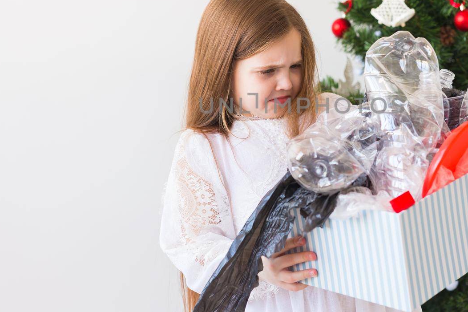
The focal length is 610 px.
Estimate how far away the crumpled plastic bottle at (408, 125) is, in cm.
93.3
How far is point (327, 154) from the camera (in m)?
0.83
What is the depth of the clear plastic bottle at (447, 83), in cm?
111.8
